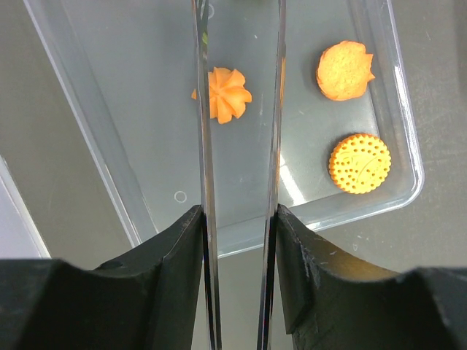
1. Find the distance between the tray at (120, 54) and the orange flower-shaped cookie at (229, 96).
A straight line from the tray at (120, 54) to the orange flower-shaped cookie at (229, 96) would be 9.5 centimetres long.
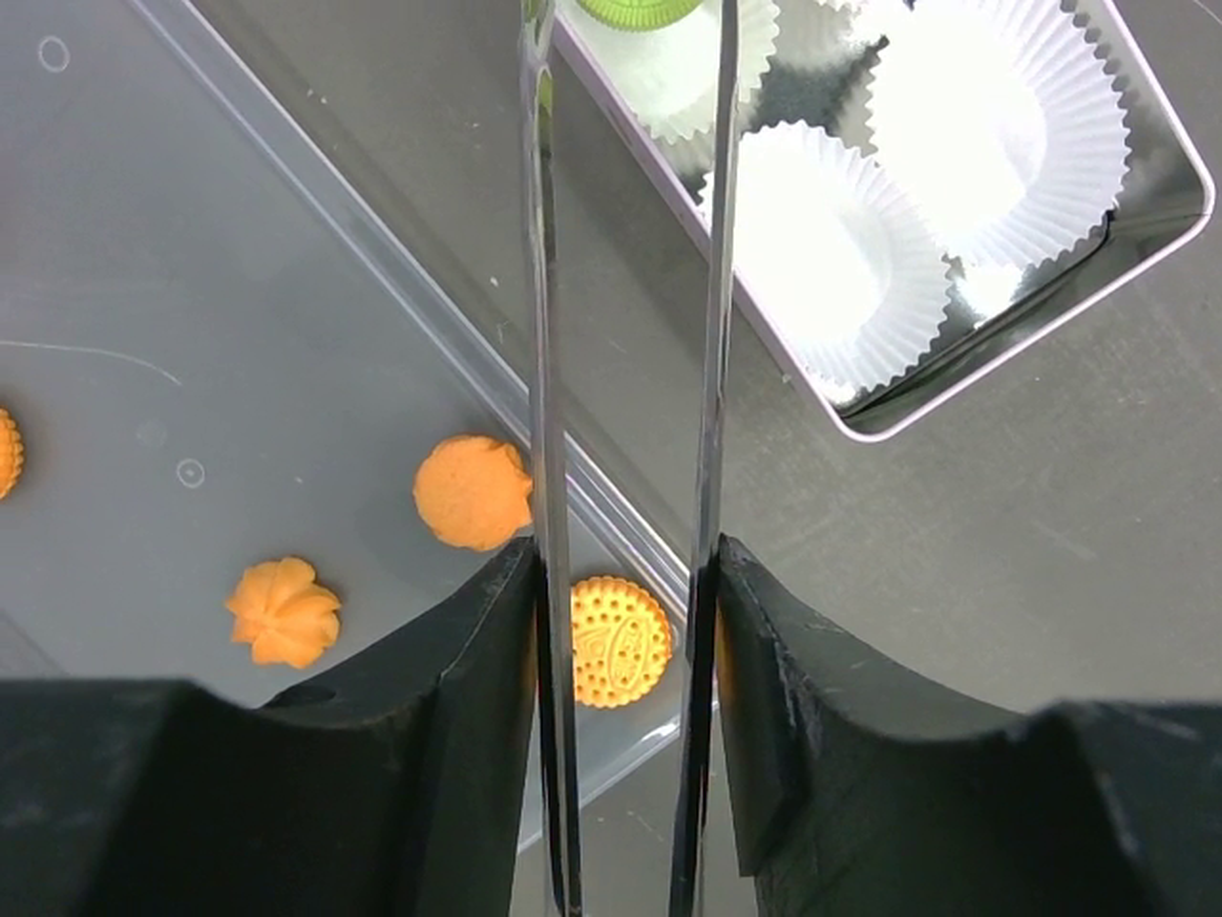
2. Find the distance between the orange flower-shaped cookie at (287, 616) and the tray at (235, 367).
A straight line from the orange flower-shaped cookie at (287, 616) to the tray at (235, 367) would be 9.3 centimetres long.
